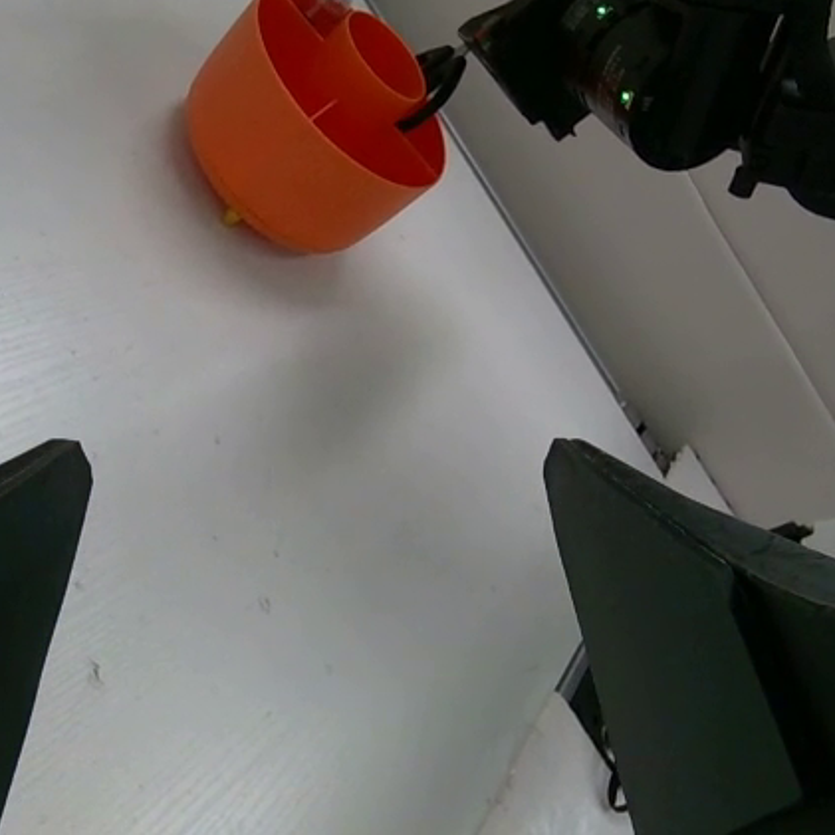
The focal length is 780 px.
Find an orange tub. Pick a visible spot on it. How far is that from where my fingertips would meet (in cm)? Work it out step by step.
Where the fingertips would meet: at (314, 455), depth ≈ 14.9 cm
Orange tub: at (292, 110), depth ≈ 42.0 cm
Forward = object depth − fingertip depth = 42.0 − 14.9 = 27.1 cm
Right of the fingertips ≈ -2.2 cm
Down from the fingertips ≈ -15.7 cm
Straight-line distance = √(forward² + right² + down²) = √(27.1² + (-2.2)² + (-15.7)²) = 31.4 cm
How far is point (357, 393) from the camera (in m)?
0.482
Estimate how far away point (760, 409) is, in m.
0.734
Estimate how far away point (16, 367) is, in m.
0.336
